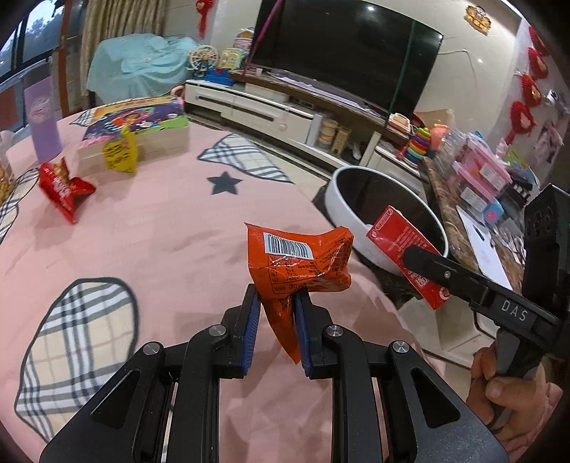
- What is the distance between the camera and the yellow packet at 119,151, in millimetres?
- Roughly 209 millimetres.
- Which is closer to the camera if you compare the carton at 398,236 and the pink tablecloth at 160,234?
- The closer one is the carton.
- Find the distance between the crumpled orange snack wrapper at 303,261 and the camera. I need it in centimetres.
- Looks like 11.0 centimetres.
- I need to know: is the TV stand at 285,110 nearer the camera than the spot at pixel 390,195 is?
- No.
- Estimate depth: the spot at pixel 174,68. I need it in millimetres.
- 1238 millimetres or so.
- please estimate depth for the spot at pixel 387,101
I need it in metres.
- It's roughly 1.010 metres from the lens.
